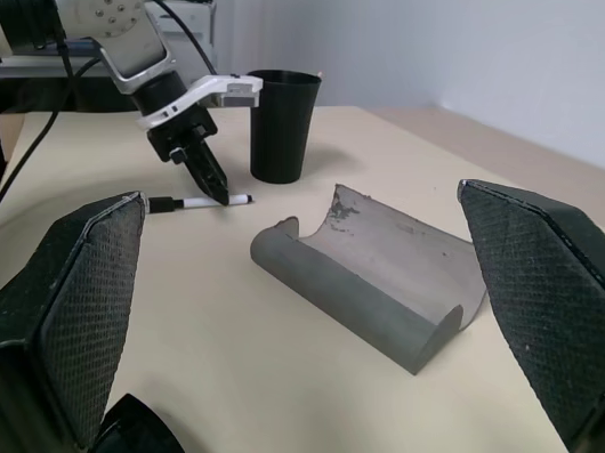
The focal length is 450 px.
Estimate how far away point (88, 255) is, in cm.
7.0
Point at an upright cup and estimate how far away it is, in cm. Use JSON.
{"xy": [281, 126], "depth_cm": 47.0}
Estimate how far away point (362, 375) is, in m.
0.272
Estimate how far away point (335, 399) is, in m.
0.254
